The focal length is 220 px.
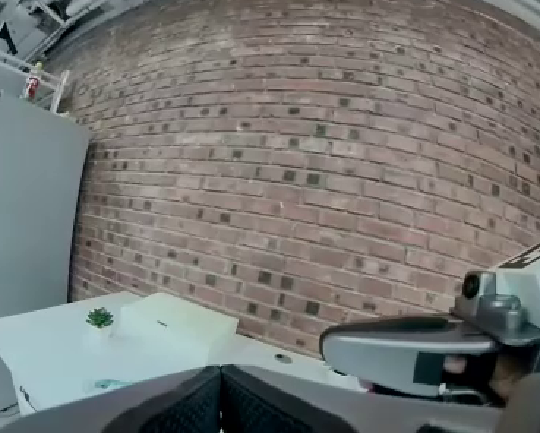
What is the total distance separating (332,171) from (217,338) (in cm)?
62.4

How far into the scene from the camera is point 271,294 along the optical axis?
71.8 centimetres

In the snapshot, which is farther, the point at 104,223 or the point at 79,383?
the point at 104,223

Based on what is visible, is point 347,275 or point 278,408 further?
point 347,275

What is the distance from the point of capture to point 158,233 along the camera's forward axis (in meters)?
0.81

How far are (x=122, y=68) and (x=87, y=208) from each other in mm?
832

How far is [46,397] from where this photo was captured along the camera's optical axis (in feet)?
0.58

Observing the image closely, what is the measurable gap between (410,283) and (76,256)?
150.0 centimetres

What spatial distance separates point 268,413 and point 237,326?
0.74 meters

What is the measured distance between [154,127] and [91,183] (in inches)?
18.17

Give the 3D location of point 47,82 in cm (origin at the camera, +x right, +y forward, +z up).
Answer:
(-132.1, 90.3, 96.5)

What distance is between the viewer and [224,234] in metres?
0.77

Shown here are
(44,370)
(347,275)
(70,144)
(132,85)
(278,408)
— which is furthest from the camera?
(132,85)

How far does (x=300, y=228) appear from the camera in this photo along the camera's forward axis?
734 millimetres

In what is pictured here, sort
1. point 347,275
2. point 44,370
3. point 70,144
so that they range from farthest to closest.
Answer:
point 70,144 → point 347,275 → point 44,370

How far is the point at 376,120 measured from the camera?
29.28 inches

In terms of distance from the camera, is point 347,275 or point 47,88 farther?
point 47,88

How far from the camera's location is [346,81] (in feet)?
2.55

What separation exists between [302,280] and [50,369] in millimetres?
731

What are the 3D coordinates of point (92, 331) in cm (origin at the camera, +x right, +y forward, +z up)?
(-44.6, 39.6, -28.6)

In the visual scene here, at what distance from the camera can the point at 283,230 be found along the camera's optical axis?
2.434ft

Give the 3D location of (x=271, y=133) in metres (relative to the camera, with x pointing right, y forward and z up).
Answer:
(0.011, 0.792, 0.293)

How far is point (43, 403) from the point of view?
162mm
